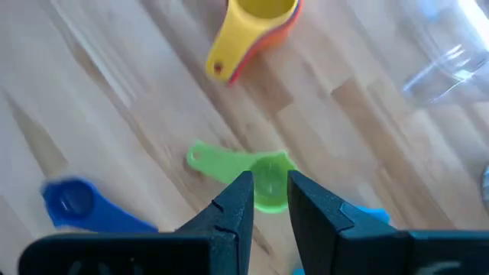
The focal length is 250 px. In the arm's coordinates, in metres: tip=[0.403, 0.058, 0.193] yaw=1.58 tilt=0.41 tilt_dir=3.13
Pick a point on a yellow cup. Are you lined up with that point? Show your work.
Yellow cup: at (260, 19)
Spot straight below the gripper: (257, 163)
Offset right in the picture ≈ 0.002 m
Offset up in the picture ≈ 0.149 m
Picture right, in the arm's axes = (cos(yaw), sin(yaw)) = (cos(1.58), sin(1.58)) = (-0.009, 1.000)
Picture up, in the arm's axes = (-sin(yaw), cos(yaw)) = (-1.000, -0.009)
Move = offset right × picture right + offset up × picture up = 0.002 × (-0.009, 1.000) + 0.149 × (-1.000, -0.009) = (-0.149, 0.001) m
Goal = tip + move = (0.403, 0.058) + (-0.149, 0.001) = (0.254, 0.059) m
Length of the move = √((-0.149)² + 0.001²) = 0.149 m
Lined up (within 0.02 m)? 0.149 ≥ 0.02, so no
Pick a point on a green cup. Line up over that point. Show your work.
Green cup: at (221, 163)
Spot straight below the gripper: (257, 163)
Offset right in the picture ≈ -0.041 m
Offset up in the picture ≈ -0.001 m
Picture right, in the arm's axes = (cos(yaw), sin(yaw)) = (cos(1.58), sin(1.58)) = (-0.009, 1.000)
Picture up, in the arm's axes = (-sin(yaw), cos(yaw)) = (-1.000, -0.009)
Move = offset right × picture right + offset up × picture up = -0.041 × (-0.009, 1.000) + (-0.001) × (-1.000, -0.009) = (0.001, -0.041) m
Goal = tip + move = (0.403, 0.058) + (0.001, -0.041) = (0.404, 0.017) m
Length of the move = √(0.001² + (-0.041)²) = 0.041 m
Lined up before moving (within 0.02 m)? 0.041 ≥ 0.02, so no
